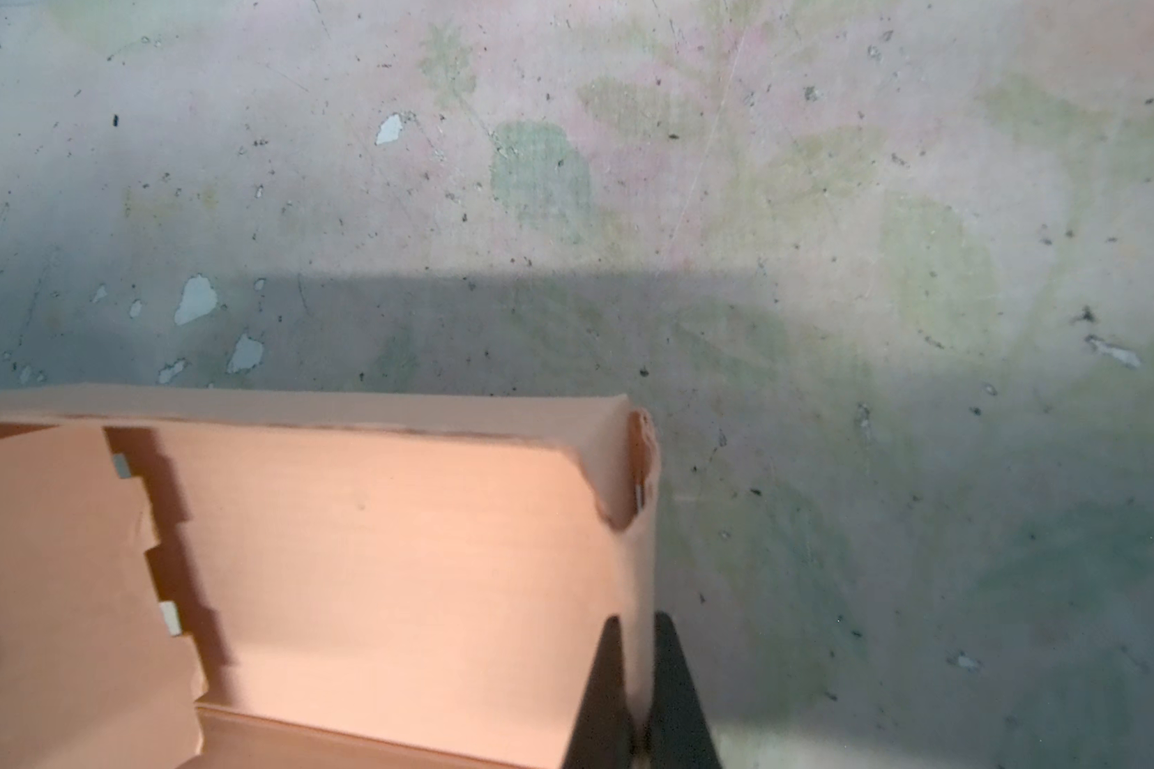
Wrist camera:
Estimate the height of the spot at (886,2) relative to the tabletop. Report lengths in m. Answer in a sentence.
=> It's 0.000 m up.
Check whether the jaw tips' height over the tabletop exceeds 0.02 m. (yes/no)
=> yes
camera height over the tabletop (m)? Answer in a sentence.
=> The camera is at 0.137 m.
